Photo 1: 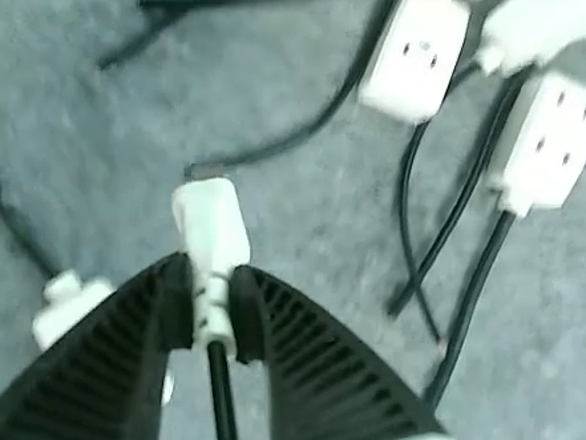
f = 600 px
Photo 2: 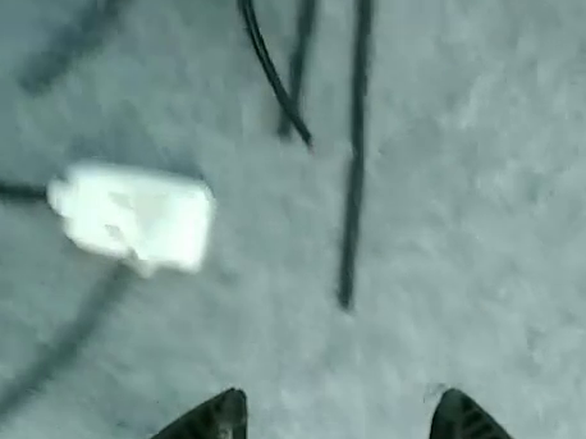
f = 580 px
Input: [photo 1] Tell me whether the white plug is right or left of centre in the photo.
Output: Right
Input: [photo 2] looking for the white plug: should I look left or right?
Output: Left
